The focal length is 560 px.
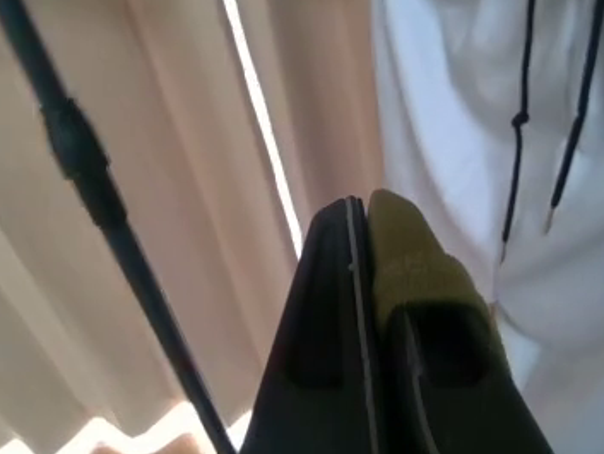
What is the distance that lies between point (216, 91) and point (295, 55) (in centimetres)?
11.9

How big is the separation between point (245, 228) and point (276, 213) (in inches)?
2.35

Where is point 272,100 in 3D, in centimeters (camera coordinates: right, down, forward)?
(-3.7, -16.5, 73.9)

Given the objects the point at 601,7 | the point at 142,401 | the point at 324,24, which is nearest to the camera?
the point at 601,7

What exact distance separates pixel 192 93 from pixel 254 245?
269 millimetres

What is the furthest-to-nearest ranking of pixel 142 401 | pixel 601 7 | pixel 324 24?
1. pixel 142 401
2. pixel 324 24
3. pixel 601 7

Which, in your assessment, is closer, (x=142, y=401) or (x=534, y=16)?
(x=534, y=16)

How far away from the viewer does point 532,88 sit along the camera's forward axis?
0.378 m

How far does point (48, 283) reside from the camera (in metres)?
0.940

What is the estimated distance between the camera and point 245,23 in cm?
68.0

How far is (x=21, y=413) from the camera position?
112.3 centimetres

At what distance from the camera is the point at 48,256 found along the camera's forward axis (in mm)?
909

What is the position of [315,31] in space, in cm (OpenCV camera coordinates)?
(1.7, -23.5, 68.1)

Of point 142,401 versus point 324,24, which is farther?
point 142,401

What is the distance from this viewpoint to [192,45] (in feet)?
2.319

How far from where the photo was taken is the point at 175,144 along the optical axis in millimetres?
796

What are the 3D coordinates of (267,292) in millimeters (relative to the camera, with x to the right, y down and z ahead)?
(-59, 113, 969)

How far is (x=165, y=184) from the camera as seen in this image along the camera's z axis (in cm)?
83.1

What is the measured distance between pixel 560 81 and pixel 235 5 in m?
0.430

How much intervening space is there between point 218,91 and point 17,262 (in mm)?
447

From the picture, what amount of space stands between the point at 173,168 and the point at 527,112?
0.548 metres

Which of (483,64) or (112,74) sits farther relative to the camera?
(112,74)

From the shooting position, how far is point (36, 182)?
0.829m
